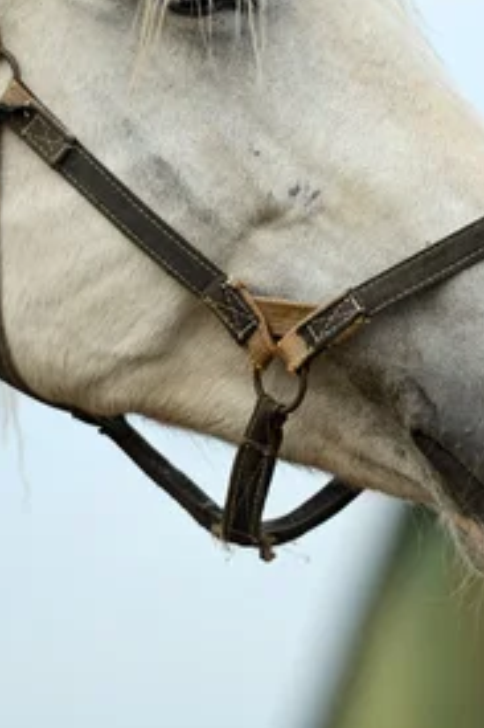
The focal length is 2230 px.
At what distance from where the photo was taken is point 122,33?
3298 mm

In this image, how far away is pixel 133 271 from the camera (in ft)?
10.7

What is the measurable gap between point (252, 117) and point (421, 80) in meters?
0.25

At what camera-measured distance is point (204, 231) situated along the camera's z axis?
3.21 m

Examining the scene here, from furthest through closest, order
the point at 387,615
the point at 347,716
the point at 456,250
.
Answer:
1. the point at 347,716
2. the point at 387,615
3. the point at 456,250

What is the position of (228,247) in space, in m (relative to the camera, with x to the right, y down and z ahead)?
(-0.02, -0.17, 3.21)

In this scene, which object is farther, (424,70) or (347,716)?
(347,716)

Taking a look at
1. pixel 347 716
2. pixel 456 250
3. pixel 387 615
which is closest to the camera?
pixel 456 250

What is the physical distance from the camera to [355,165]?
3.12 meters

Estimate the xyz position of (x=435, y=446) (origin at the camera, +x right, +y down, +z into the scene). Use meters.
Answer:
(0.27, 0.11, 3.08)

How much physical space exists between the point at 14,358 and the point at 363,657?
13.3 m

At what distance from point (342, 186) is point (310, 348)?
233mm

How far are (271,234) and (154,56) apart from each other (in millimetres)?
325

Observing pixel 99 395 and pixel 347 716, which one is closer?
pixel 99 395

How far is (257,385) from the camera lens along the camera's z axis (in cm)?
319

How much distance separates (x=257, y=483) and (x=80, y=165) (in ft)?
1.76

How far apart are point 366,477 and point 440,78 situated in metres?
0.59

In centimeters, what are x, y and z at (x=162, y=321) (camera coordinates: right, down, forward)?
(-12, -6, 325)

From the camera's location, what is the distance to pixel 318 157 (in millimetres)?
3151

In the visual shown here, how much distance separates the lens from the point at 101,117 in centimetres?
329

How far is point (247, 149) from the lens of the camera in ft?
10.5

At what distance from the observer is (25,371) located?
334 centimetres

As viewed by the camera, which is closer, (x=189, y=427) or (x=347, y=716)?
(x=189, y=427)
